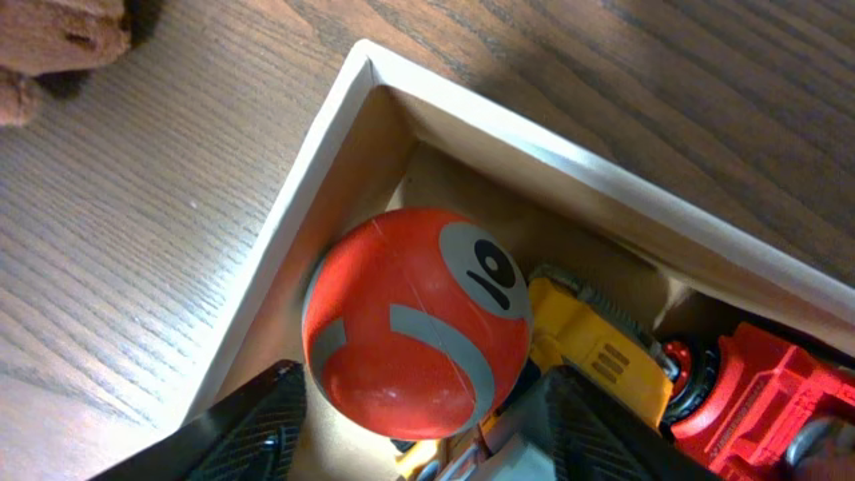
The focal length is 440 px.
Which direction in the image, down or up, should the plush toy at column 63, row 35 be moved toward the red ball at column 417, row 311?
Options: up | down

down

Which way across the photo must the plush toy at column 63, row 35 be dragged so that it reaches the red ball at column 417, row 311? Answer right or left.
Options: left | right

right

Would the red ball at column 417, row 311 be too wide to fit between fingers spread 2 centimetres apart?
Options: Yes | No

Yes

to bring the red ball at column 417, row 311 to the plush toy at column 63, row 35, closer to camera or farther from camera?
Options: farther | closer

farther

